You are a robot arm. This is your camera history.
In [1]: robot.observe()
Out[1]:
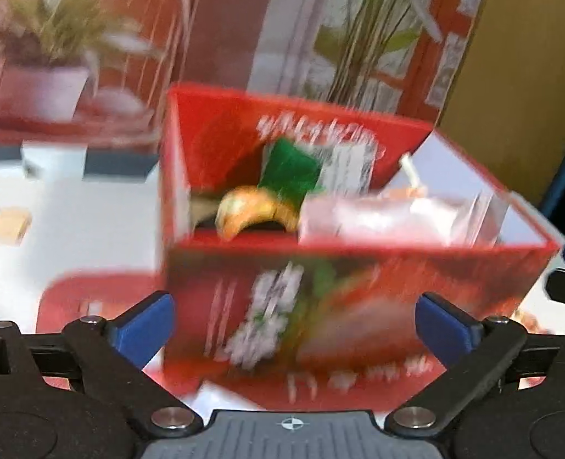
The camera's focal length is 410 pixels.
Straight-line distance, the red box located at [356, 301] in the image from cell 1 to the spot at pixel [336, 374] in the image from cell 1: 9 centimeters.
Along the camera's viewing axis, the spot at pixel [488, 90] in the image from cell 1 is 70 centimeters out.
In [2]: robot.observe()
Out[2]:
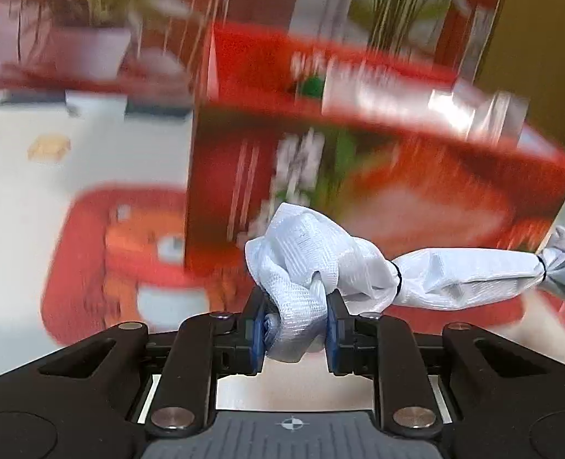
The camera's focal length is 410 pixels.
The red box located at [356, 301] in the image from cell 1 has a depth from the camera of 25 centimeters.
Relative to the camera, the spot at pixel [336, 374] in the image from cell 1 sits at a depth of 31 centimeters.
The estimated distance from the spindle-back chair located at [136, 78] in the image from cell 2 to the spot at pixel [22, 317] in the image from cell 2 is 51 centimeters.
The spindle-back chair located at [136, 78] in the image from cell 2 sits 62 centimeters from the camera.
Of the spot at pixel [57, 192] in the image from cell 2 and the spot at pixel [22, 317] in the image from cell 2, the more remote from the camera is the spot at pixel [57, 192] in the image from cell 2.
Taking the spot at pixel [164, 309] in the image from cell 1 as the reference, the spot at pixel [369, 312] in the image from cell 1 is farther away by 13 centimeters.
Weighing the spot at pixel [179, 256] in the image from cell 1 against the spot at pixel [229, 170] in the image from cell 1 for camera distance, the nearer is the spot at pixel [179, 256] in the image from cell 1.
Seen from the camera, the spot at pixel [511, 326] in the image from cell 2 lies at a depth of 30 centimeters.
